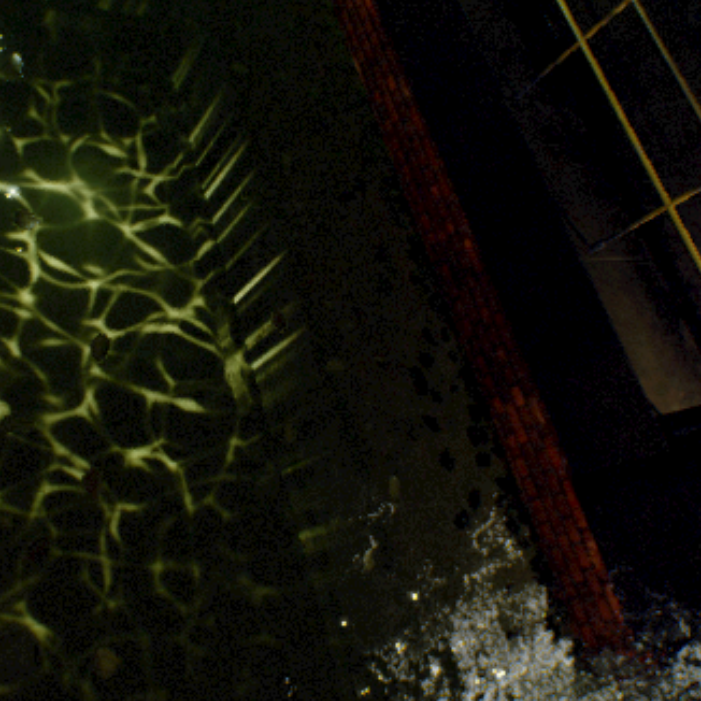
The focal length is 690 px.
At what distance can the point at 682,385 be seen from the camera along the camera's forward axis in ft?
15.7

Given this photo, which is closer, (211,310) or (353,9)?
(353,9)

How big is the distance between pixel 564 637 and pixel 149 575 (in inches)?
164

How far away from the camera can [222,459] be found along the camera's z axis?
7757mm

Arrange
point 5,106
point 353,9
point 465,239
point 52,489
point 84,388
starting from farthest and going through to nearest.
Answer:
point 5,106
point 84,388
point 52,489
point 353,9
point 465,239

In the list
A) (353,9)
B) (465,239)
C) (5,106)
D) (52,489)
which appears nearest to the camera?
(465,239)

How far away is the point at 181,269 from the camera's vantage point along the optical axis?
8.31 m

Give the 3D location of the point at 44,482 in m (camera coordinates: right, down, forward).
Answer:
(-3.27, 1.39, 6.95)

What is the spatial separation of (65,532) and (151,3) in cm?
700

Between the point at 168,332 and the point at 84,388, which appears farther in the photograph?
the point at 168,332

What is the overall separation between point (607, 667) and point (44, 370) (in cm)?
593

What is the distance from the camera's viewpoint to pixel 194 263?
8.37m

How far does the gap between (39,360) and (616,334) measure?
5.85 meters

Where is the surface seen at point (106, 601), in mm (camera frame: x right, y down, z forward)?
(-2539, 2551, 6896)

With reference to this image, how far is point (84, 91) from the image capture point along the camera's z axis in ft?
28.6

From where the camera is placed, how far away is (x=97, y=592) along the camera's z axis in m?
6.88

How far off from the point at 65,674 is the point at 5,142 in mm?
6148

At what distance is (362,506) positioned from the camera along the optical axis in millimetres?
6727

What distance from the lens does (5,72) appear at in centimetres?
806

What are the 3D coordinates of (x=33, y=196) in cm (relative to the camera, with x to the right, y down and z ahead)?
(-399, -193, 800)

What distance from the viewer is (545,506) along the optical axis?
5185 millimetres

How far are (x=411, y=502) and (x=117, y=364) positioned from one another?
3766 millimetres
